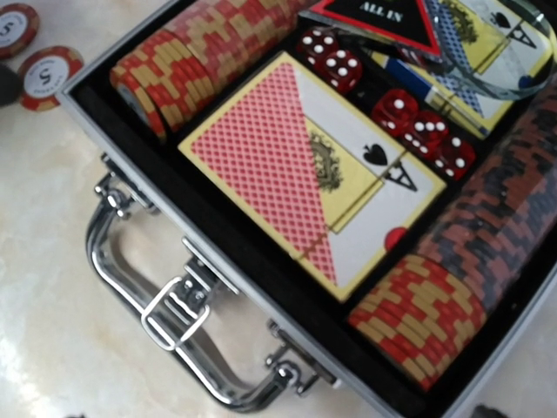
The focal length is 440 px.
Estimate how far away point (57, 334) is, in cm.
18.0
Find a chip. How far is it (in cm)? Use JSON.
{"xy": [45, 71], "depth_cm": 21.6}
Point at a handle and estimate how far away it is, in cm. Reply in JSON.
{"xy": [167, 313], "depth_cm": 17.3}
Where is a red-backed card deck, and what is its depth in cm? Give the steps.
Position in the image: (335, 191)
Edge pixels: (231, 97), (395, 244)
Apparent span = √((395 − 231)² + (244 − 97)²) = 220 px
Real span ≈ 9.0 cm
Depth = focal length × real span / apparent span = 440 × 9.0 / 220 = 18.0 cm
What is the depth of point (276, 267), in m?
0.157
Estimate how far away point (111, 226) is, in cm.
17.6
